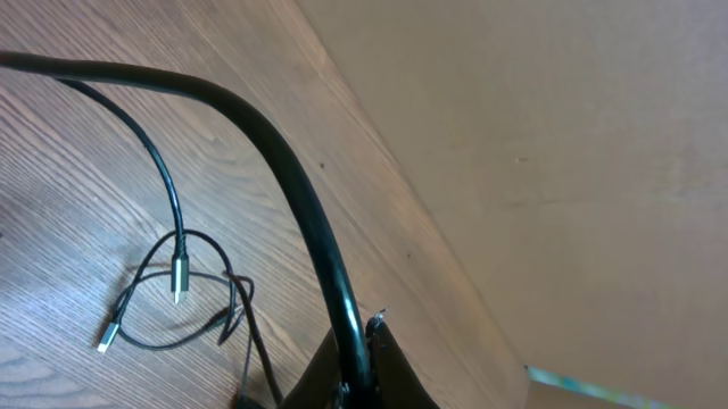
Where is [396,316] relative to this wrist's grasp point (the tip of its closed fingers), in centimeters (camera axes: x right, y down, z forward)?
(6.0, 17.6, 60.3)

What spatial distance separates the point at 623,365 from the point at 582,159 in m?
0.63

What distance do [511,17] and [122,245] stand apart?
51.8 cm

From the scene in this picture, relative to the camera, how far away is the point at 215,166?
1.521 feet

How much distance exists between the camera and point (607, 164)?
0.53 meters

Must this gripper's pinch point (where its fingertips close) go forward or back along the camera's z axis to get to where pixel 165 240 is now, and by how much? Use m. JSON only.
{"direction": "forward", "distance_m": 0.321}

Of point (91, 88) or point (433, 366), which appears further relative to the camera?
point (433, 366)

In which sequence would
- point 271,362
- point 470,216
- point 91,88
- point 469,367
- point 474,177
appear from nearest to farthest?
point 91,88 → point 271,362 → point 474,177 → point 470,216 → point 469,367

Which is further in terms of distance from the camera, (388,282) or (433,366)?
(433,366)

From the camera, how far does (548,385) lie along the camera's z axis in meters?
1.11

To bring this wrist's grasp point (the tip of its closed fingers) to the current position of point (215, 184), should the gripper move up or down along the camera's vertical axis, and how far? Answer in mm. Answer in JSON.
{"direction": "up", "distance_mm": 60}

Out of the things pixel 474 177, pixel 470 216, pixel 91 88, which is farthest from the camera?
pixel 470 216

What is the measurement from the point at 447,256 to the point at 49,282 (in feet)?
2.27

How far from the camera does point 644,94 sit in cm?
44.2

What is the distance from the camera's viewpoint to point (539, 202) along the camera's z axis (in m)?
0.64

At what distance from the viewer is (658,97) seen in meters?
0.44

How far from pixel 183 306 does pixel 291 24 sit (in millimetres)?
425

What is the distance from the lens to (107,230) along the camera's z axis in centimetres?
37.8

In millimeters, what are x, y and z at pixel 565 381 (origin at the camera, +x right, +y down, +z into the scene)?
(580, 510, 1060)

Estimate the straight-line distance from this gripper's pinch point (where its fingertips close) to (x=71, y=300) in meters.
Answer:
0.39

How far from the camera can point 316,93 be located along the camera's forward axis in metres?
0.59

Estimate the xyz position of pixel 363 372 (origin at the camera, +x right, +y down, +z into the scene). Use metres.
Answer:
(0.000, 0.033, 0.073)

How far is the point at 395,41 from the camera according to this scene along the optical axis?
1.787ft

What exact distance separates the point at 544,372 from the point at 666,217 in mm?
723

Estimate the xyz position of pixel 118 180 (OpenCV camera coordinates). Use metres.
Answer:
(-0.260, -0.027, 0.387)

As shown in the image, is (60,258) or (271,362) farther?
(271,362)

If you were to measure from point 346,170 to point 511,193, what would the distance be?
0.965ft
